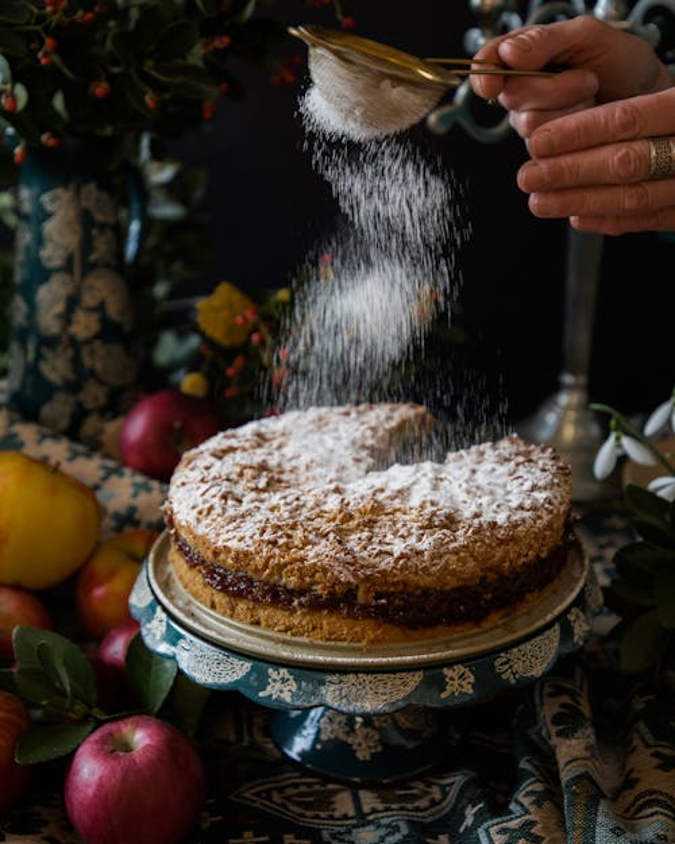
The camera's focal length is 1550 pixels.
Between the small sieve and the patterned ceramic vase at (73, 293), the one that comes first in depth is the small sieve.
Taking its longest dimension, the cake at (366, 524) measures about 221 mm.
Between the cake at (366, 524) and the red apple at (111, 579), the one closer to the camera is the cake.
